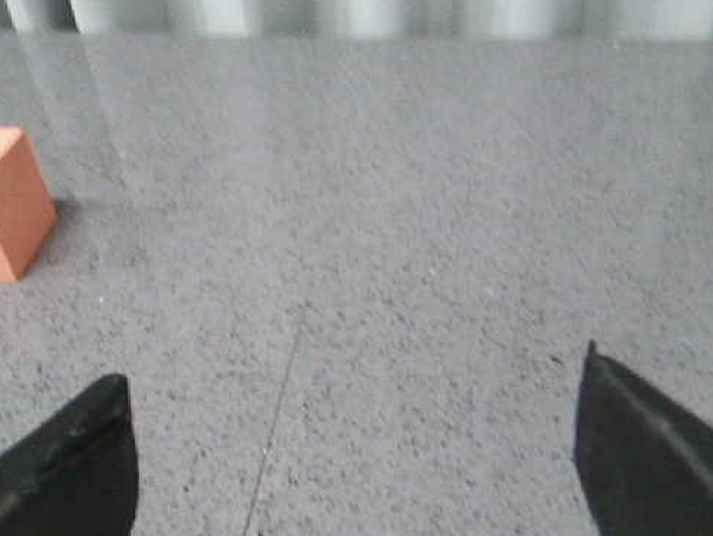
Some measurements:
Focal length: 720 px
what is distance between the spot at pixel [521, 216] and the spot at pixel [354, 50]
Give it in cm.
25.8 cm
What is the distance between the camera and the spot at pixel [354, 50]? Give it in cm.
60.5 cm
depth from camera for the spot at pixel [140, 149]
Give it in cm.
49.7 cm
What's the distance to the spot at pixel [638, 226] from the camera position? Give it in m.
0.412 m
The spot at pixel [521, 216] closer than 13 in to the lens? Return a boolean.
false
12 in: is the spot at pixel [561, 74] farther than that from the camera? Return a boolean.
true
